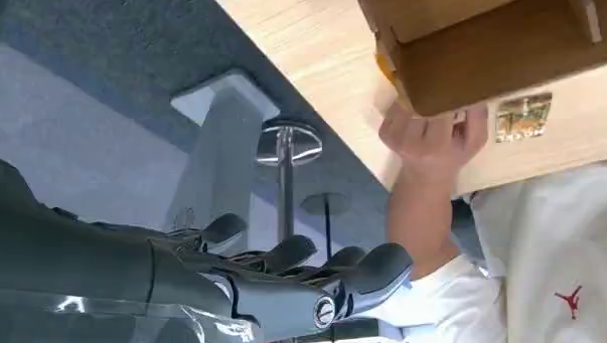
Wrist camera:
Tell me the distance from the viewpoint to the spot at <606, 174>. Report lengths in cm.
76.4 centimetres

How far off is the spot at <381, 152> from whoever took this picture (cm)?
55.8 centimetres

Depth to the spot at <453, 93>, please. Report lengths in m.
0.264 metres

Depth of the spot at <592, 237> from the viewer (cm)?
74.7 centimetres

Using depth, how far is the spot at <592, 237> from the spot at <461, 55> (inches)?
25.0 inches

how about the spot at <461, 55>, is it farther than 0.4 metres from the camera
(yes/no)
no

